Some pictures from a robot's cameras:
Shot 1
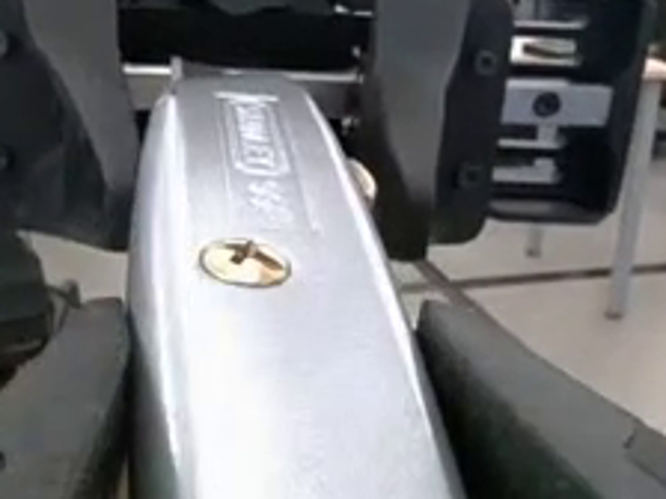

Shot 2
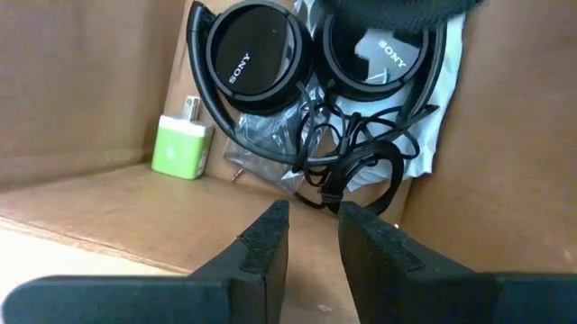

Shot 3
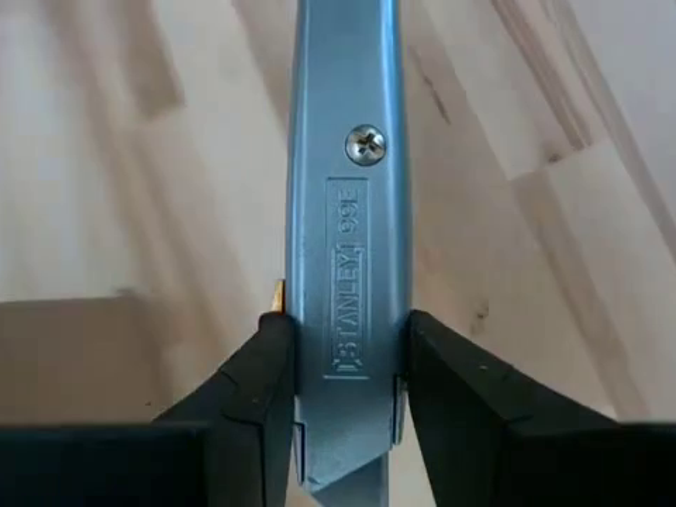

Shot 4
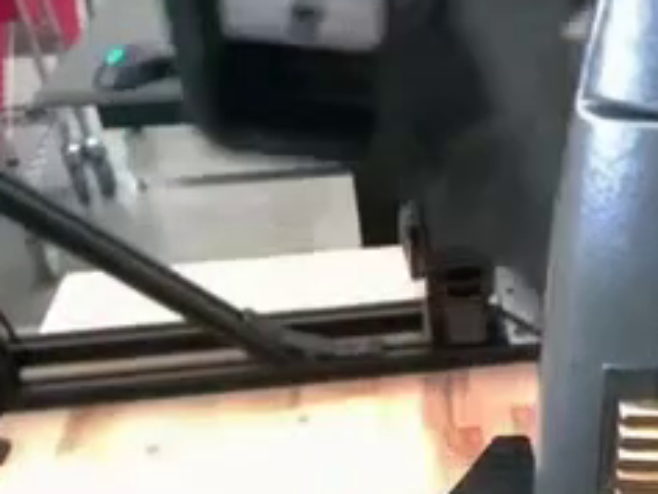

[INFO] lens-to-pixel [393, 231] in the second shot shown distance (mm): 78
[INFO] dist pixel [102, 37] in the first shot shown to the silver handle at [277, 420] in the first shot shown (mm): 114
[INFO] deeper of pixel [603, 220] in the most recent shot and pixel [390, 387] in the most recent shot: pixel [390, 387] in the most recent shot
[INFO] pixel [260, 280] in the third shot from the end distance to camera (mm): 55
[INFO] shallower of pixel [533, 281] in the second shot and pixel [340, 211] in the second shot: pixel [533, 281] in the second shot
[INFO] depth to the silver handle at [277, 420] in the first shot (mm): 87
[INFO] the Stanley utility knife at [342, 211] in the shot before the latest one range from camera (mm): 101
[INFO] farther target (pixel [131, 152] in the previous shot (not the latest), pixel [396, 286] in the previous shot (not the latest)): pixel [131, 152] in the previous shot (not the latest)
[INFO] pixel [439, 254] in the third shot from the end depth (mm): 66
